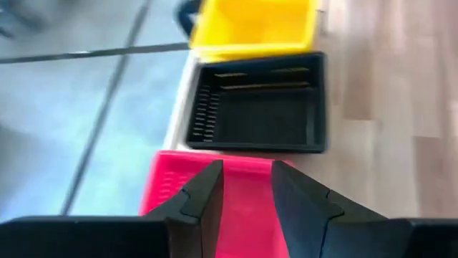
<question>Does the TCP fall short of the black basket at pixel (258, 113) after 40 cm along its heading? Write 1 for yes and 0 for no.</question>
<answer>0</answer>
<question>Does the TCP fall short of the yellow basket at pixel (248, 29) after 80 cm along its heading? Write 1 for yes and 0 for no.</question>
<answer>0</answer>
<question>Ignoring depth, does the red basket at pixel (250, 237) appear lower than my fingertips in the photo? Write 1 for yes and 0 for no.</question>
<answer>1</answer>
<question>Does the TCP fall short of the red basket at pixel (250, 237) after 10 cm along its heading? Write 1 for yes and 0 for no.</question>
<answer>1</answer>
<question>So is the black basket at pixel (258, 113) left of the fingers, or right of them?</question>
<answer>right</answer>
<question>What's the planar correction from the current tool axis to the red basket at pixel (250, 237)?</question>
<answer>1.4 cm to the right / 16.3 cm down</answer>
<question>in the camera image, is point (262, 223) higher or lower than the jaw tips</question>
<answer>lower</answer>
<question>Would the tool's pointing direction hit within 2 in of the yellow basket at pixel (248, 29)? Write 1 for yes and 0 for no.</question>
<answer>0</answer>
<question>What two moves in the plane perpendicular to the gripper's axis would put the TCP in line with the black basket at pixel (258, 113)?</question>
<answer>3.2 cm to the right / 4.2 cm down</answer>
